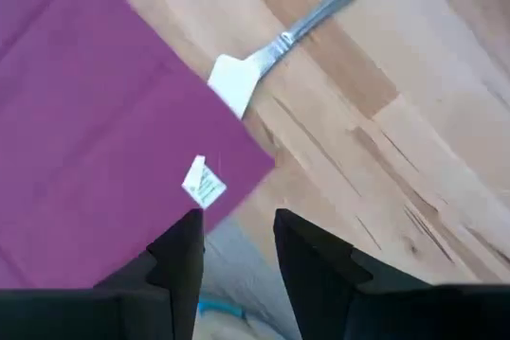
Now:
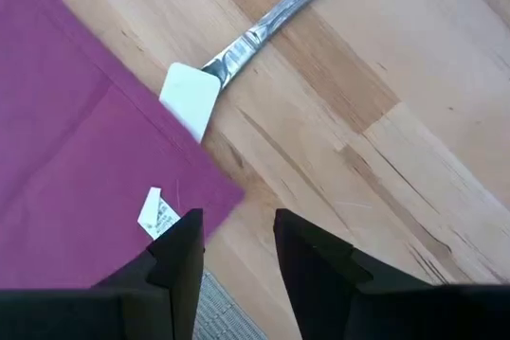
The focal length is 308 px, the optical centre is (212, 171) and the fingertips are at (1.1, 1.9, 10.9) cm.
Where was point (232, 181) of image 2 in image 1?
[265, 152]
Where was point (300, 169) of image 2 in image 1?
[320, 144]
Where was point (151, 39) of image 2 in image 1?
[200, 35]
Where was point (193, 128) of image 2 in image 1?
[235, 108]
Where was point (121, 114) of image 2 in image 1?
[173, 94]
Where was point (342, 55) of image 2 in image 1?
[356, 55]
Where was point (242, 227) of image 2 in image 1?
[271, 193]
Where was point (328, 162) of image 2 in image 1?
[342, 140]
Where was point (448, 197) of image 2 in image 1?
[436, 169]
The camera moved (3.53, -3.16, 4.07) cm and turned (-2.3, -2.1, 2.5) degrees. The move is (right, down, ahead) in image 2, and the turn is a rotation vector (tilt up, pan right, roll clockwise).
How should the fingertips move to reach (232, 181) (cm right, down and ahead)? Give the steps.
In image 1: (265, 152)
Lens distortion: small
Without the rotation = (265, 152) rotated by (2.3, 2.1, -2.5) degrees = (276, 137)
Parallax in x = 276 - 232 = 44 px
Pixels from centre = 276 - 212 = 64 px
Depth = (focal length * move right - pixels from centre * move ahead) / parallax = (308 * 3.53 - 64 * 4.07) / 44 = (1087.24 - 260.48) / 44 = 826.76 / 44 = 18.8 cm
Right of the camera = (x - centre x) * depth / focal length = (232 - 212) * 18.8 / 308 = 1.2 cm
Down from the camera = (y - centre y) * depth / focal length = (181 - 171) * 18.8 / 308 = 0.6 cm
Offset = (right, down, depth) - fingertips = (1.2, 0.6, 18.8) - (1.1, 1.9, 10.9) = (0.1, -1.3, 7.9) cm
Between the fingers? no
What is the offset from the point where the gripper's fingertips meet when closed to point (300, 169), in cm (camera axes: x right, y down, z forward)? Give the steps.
In image 1: (320, 144)
Lens distortion: small
Without the rotation = (320, 144) rotated by (2.3, 2.1, -2.5) degrees = (332, 126)
Parallax in y = 126 - 169 = -43 px
Pixels from centre = 126 - 171 = -45 px
Depth = (focal length * move down - pixels from centre * move ahead) / parallax = (308 * (-3.16) - (-45) * 4.07) / (-43) = (-973.28 - (-183.15)) / (-43) = -790.13 / (-43) = 18.4 cm
Right of the camera = (x - centre x) * depth / focal length = (300 - 212) * 18.4 / 308 = 5.3 cm
Down from the camera = (y - centre y) * depth / focal length = (169 - 171) * 18.4 / 308 = -0.1 cm
Offset = (right, down, depth) - fingertips = (5.3, -0.1, 18.4) - (1.1, 1.9, 10.9) = (4.2, -2.0, 7.5) cm
Between the fingers? no
